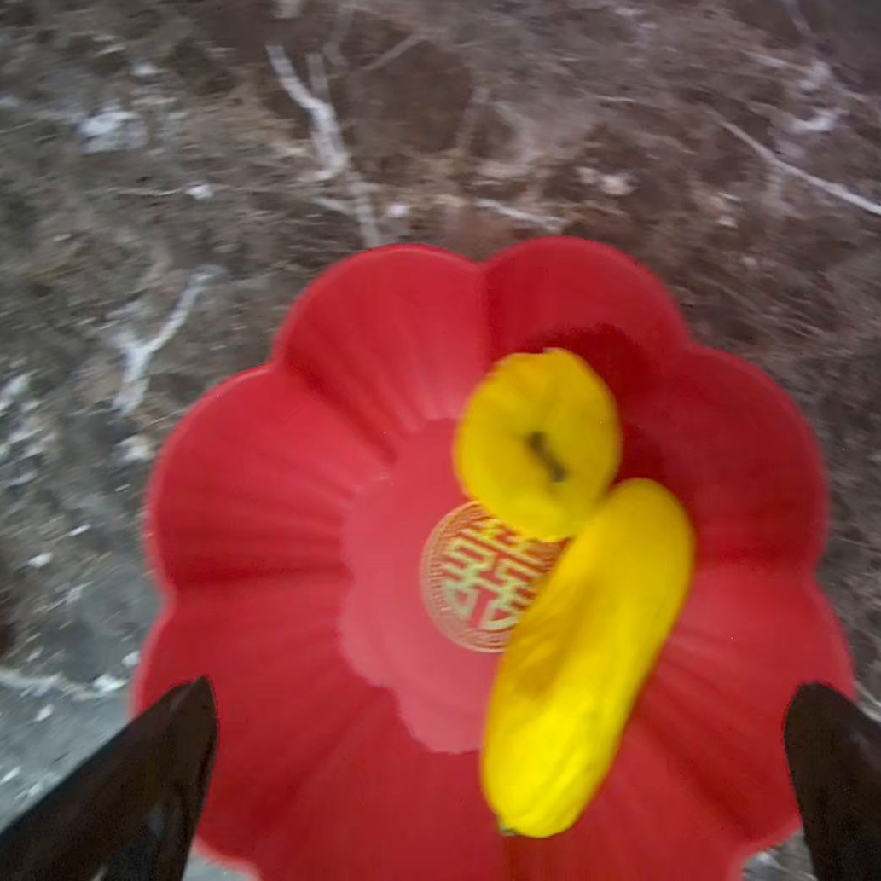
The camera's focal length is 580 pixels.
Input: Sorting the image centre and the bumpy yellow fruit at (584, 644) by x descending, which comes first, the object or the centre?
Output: The object
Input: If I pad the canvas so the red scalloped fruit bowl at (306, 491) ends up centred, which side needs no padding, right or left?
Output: Right
